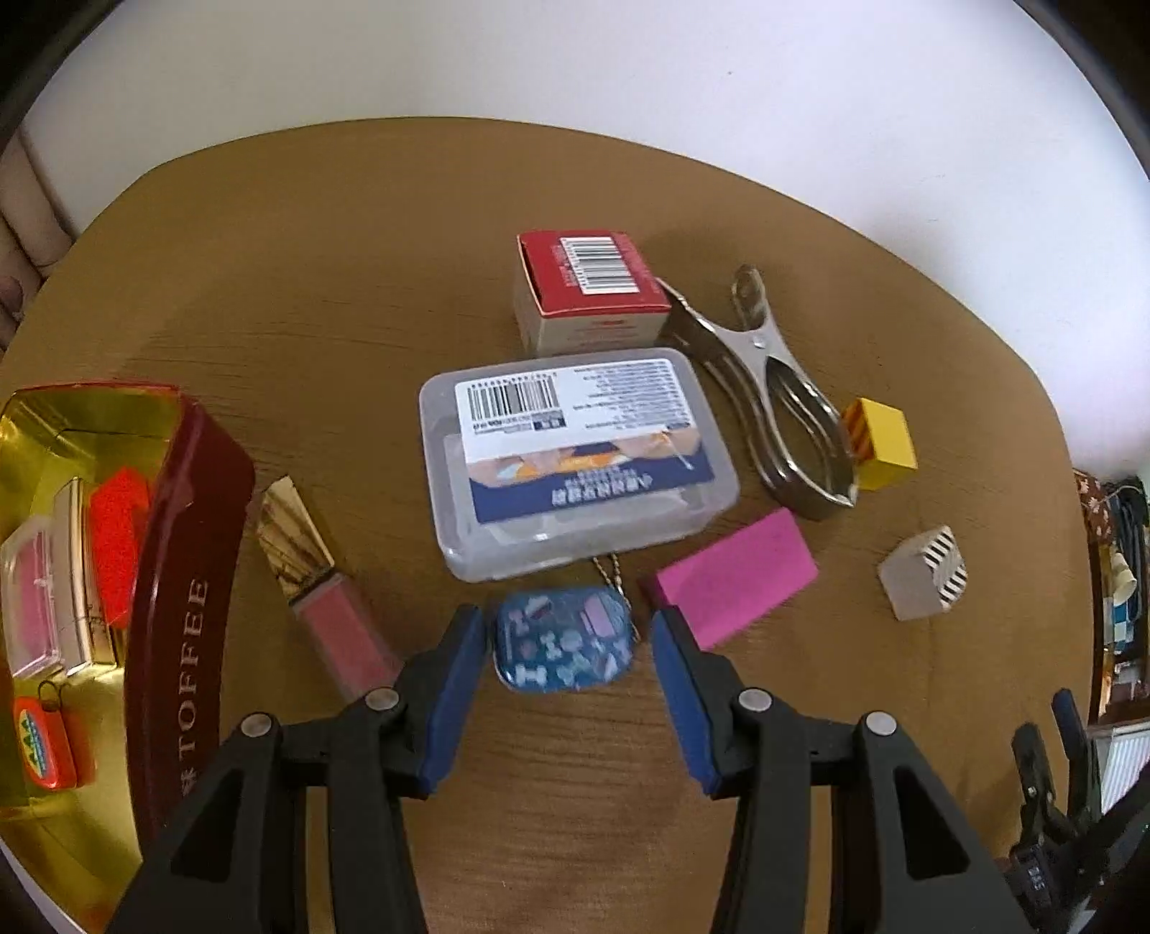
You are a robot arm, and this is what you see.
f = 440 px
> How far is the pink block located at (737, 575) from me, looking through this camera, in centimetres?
14.2 centimetres.
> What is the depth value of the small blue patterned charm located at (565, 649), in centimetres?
Its depth is about 10.6 centimetres.
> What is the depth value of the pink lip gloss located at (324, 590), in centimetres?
11.4 centimetres.
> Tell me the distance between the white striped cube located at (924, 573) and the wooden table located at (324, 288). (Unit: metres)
~0.300 metres
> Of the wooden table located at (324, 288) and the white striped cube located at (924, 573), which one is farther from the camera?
I think the wooden table.
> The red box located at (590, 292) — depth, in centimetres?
Estimated at 13.2 centimetres.
